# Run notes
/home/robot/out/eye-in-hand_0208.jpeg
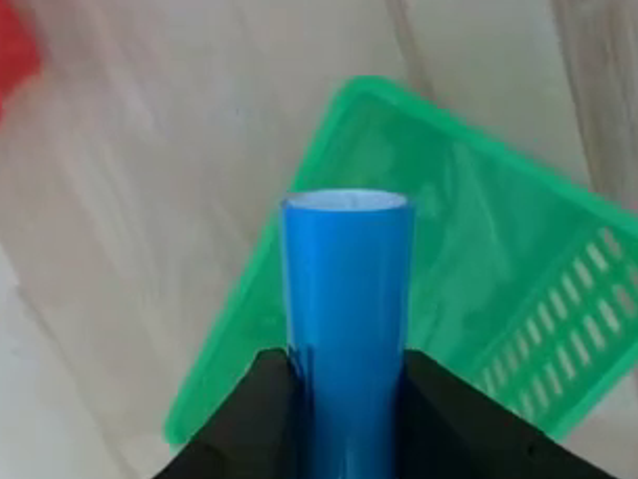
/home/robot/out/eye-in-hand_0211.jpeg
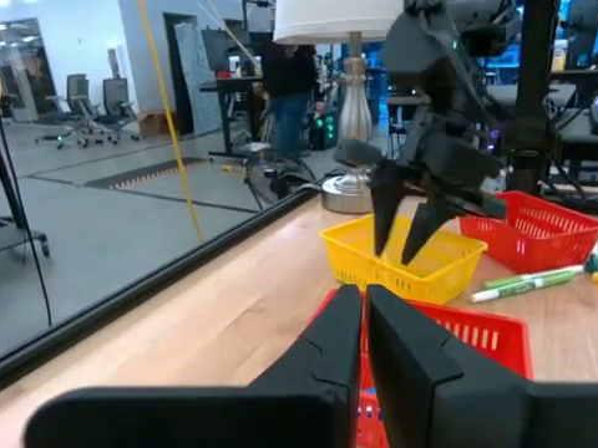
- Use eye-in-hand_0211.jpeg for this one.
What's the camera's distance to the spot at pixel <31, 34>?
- Its depth is about 5035 mm.
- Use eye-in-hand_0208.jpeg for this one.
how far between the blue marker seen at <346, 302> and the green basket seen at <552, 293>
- About 180 mm.
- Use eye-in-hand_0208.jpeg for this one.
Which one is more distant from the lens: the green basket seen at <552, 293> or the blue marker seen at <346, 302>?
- The green basket is the farther one.
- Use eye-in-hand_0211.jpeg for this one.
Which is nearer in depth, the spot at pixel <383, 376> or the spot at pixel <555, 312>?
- The spot at pixel <383, 376>, it seems.
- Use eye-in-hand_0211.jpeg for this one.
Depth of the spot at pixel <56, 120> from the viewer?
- I'd say 5363 mm.
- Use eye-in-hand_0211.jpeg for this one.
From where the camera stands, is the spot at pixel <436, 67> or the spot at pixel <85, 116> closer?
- The spot at pixel <436, 67>, it seems.
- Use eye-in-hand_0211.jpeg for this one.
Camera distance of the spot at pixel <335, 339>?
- I'd say 73 mm.
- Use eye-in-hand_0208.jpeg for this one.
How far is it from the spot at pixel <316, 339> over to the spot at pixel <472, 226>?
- It comes to 172 mm.
